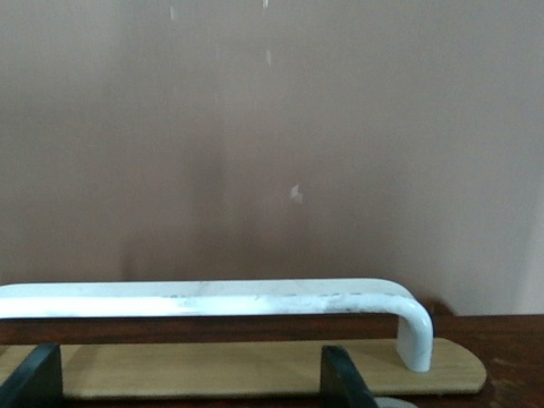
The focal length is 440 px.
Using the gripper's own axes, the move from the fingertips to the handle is 3.7 cm right, 2.8 cm up and 0.0 cm forward.
